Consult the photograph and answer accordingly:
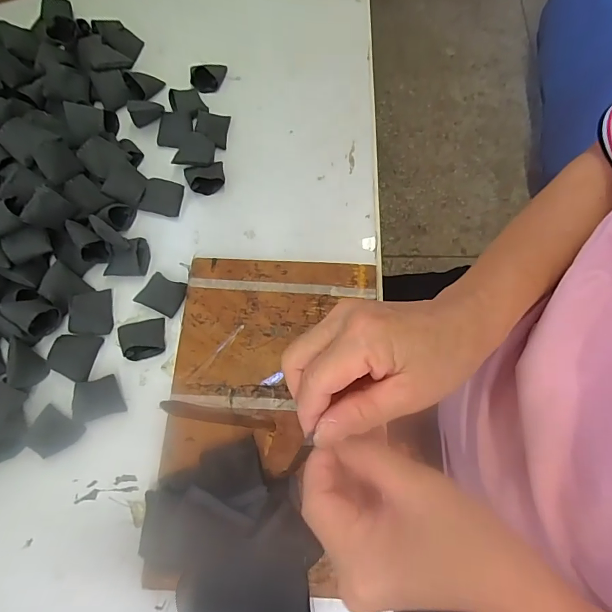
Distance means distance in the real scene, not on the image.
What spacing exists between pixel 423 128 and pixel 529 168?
0.365 meters

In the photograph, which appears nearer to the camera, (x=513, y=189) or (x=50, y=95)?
(x=50, y=95)

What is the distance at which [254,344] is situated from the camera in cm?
36.6

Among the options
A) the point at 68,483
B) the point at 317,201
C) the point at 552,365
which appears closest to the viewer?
the point at 552,365

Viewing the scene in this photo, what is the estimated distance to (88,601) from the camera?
317mm

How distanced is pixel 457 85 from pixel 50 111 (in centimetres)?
133.7

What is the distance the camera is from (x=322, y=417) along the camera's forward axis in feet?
0.697

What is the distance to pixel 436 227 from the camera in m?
1.255

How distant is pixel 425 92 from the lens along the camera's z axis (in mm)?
1375

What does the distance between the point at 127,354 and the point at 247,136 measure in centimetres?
26.6

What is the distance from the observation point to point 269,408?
1.141ft

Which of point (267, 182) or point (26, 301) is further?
point (267, 182)

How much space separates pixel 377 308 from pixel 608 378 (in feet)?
0.426

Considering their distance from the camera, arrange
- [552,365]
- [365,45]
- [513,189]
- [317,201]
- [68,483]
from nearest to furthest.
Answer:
[552,365], [68,483], [317,201], [365,45], [513,189]

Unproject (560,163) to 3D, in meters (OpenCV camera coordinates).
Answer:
(0.760, -0.424, 1.210)

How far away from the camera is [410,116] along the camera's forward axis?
4.450ft

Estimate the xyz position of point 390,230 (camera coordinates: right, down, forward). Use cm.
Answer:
(25.9, -23.2, 125.3)

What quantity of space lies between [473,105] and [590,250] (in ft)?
4.471

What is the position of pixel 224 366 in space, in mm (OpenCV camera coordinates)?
(-72, 53, 360)

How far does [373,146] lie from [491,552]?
0.391 meters

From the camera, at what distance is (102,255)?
39.6 centimetres

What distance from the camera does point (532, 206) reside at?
0.290 meters

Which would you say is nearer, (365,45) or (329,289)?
(329,289)
